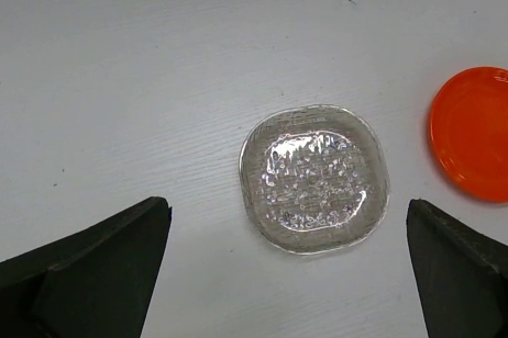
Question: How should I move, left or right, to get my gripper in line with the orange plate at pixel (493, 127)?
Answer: right

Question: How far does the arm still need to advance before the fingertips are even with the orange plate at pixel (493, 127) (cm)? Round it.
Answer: about 25 cm

